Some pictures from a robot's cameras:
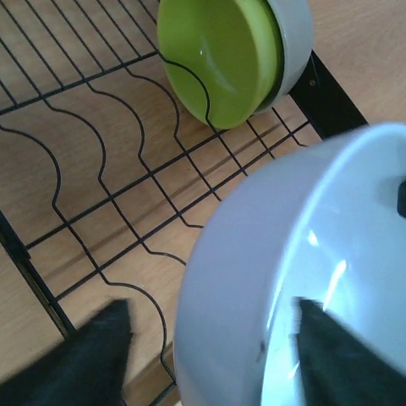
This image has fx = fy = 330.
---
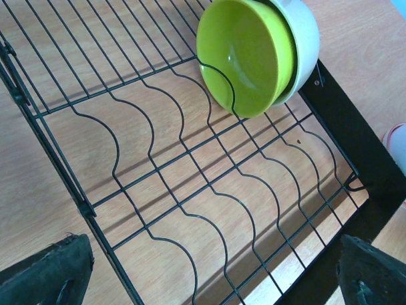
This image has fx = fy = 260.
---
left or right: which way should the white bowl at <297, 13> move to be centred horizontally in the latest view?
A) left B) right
A)
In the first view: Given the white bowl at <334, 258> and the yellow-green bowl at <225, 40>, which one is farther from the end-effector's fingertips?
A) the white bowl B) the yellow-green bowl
B)
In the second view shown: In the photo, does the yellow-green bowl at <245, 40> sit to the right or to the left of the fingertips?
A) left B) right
B)
